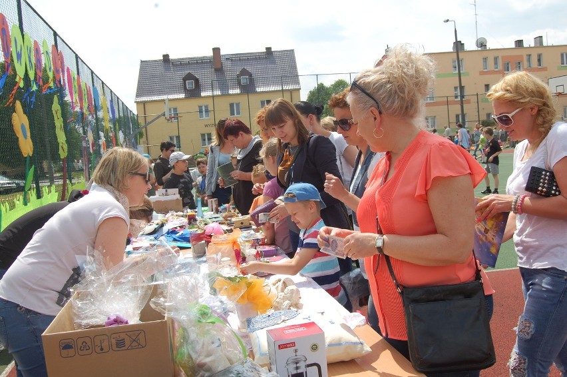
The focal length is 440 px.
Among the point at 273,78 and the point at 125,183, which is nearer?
the point at 125,183

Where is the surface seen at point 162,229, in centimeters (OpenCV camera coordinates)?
(-136, 46, 499)

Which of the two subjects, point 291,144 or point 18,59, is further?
point 18,59

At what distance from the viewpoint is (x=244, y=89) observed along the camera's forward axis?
3766cm

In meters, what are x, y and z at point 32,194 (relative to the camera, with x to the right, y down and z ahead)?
(-2.57, 0.06, 4.53)

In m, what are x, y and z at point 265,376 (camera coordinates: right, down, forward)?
(-0.05, 0.52, 1.23)

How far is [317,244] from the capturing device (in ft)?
8.48

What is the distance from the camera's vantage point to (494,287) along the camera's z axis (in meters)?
4.67

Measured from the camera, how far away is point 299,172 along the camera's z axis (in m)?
3.27

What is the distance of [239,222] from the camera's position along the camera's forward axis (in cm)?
466

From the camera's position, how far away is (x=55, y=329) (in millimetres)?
1300

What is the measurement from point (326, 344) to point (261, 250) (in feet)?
5.82

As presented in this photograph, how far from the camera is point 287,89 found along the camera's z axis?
3628 centimetres

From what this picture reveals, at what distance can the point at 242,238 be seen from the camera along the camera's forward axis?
396cm

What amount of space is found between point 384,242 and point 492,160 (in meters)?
11.9

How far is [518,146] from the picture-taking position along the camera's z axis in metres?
2.31

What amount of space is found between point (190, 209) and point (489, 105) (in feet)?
134

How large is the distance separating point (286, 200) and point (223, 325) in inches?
56.1

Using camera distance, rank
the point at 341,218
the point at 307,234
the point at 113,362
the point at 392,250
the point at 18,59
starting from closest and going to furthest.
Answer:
the point at 113,362 → the point at 392,250 → the point at 307,234 → the point at 341,218 → the point at 18,59

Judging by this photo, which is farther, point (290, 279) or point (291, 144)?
point (291, 144)

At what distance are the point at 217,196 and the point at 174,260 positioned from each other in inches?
203

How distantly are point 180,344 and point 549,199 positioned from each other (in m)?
1.62

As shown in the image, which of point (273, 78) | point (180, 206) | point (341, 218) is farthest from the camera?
point (273, 78)
